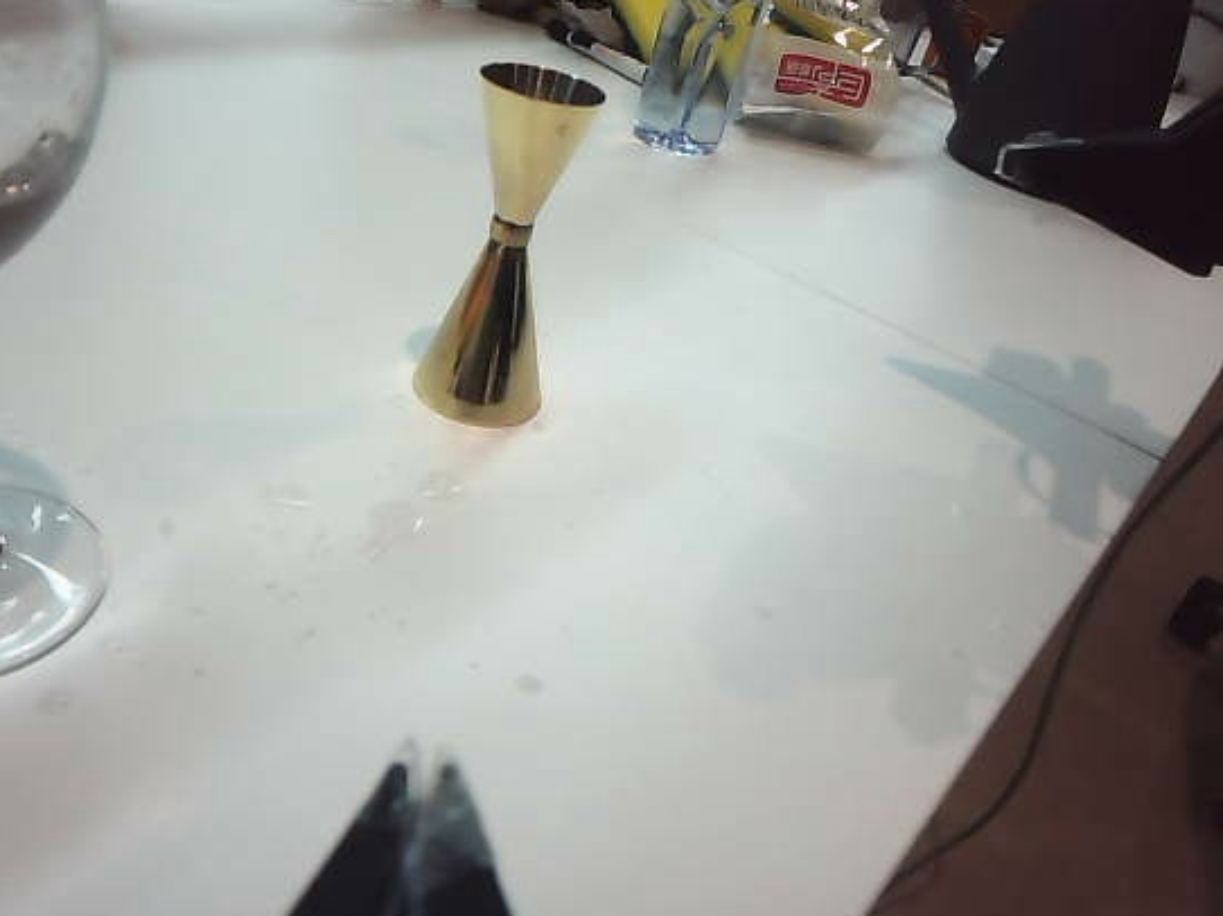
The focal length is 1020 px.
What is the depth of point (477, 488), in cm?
35.1
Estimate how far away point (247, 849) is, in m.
0.23
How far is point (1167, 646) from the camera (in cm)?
138.7
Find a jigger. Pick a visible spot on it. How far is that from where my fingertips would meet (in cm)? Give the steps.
Where the fingertips would meet: pixel (419, 803), depth ≈ 9.5 cm
Jigger: pixel (502, 249), depth ≈ 37.4 cm
Ahead = object depth - fingertip depth = 37.4 - 9.5 = 27.9 cm
Right of the fingertips ≈ 0.3 cm
Down from the fingertips ≈ -9.1 cm
Total distance = √(ahead² + right² + down²) = √(27.9² + 0.3² + (-9.1)²) = 29.3 cm
